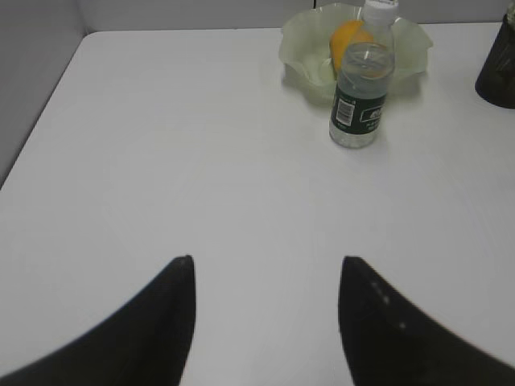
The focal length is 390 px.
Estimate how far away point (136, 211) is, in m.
0.426
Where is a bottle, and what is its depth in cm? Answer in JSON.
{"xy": [365, 74], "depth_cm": 41.3}
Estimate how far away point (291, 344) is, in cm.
33.1
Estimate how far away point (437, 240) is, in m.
0.396
